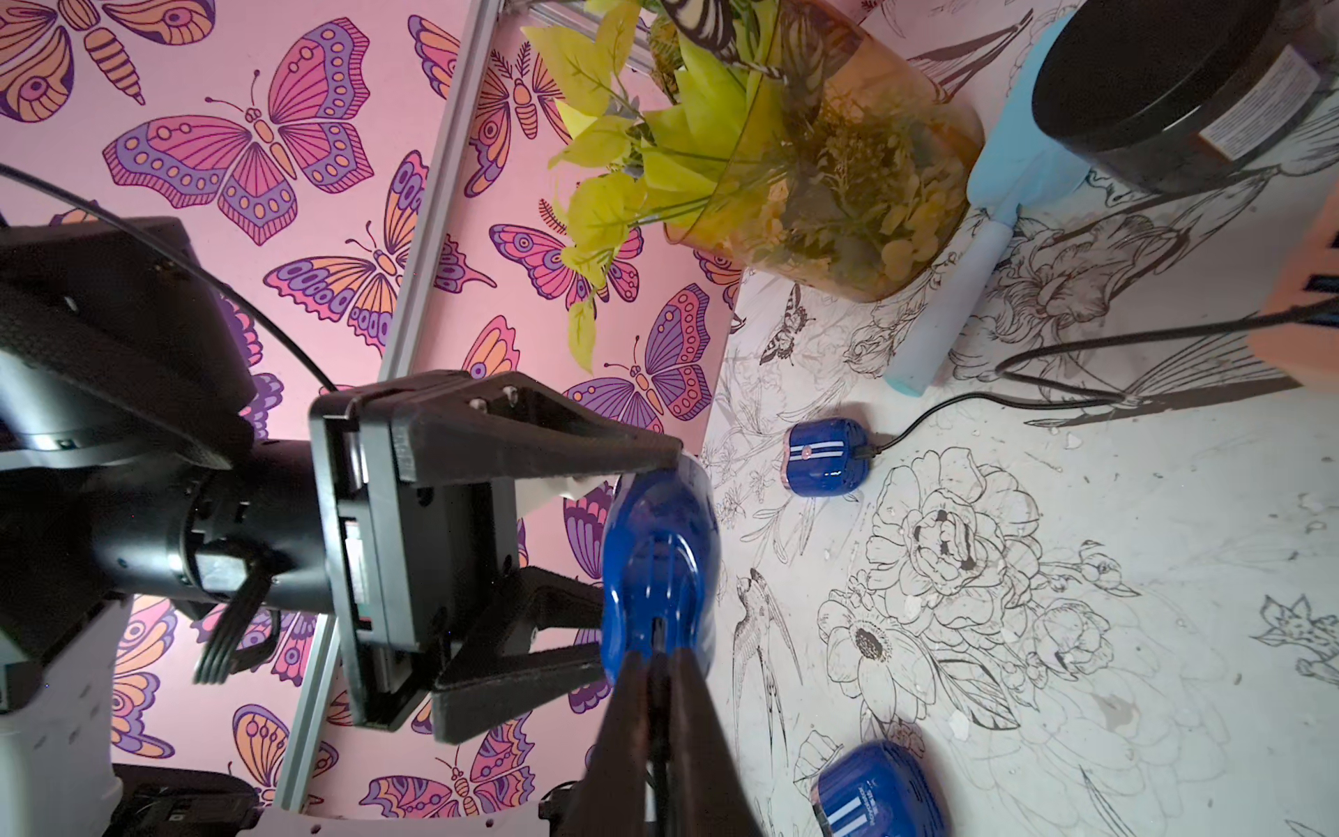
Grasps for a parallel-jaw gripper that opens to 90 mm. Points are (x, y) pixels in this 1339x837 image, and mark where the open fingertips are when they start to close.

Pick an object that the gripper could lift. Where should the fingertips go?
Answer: [[825, 406], [825, 524]]

